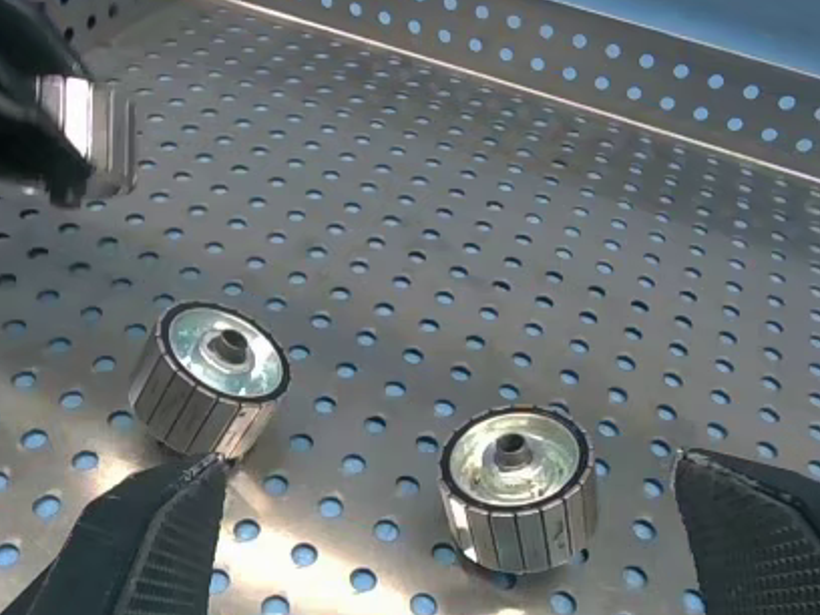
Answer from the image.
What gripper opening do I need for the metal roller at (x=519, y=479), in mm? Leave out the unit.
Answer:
36
